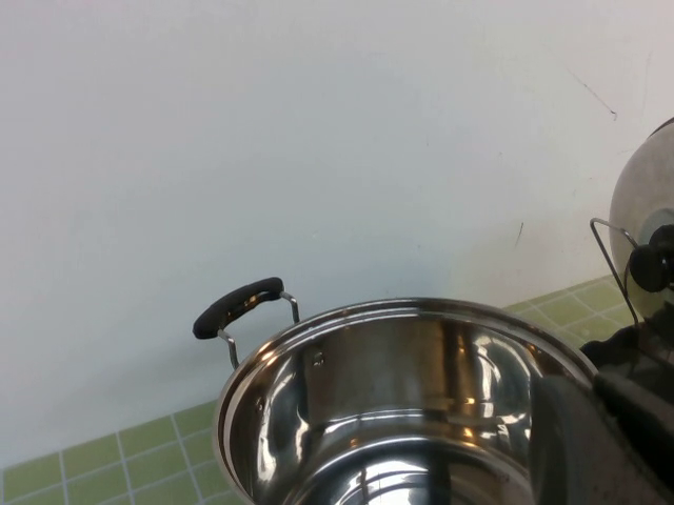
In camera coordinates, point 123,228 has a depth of 53 centimeters.
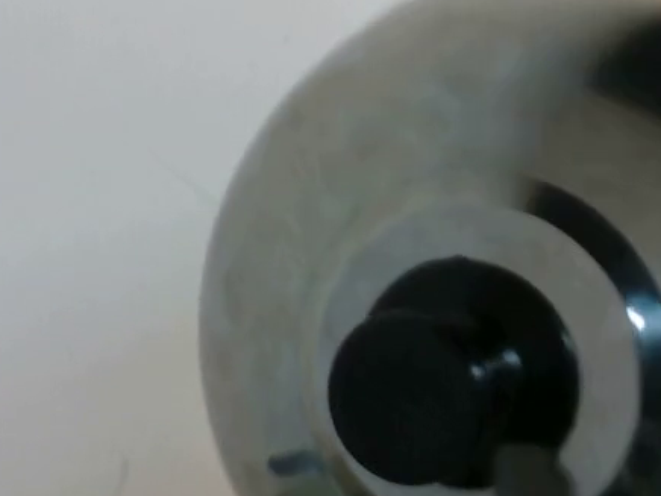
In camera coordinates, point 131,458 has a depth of 54 centimeters.
